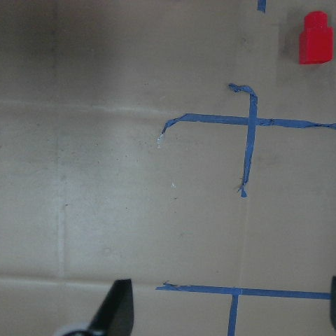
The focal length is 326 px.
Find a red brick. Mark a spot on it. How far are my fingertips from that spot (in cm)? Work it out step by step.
Where the fingertips would meet: at (230, 285), depth ≈ 16.0 cm
Red brick: at (315, 39), depth ≈ 38.0 cm
Forward = object depth - fingertip depth = 38.0 - 16.0 = 22.0 cm
Right of the fingertips ≈ 11.6 cm
Down from the fingertips ≈ -20.8 cm
Distance = √(forward² + right² + down²) = √(22.0² + 11.6² + (-20.8)²) = 32.4 cm
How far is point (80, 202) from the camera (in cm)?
44.5
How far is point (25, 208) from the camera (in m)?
0.447
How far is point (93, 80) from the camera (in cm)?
41.6
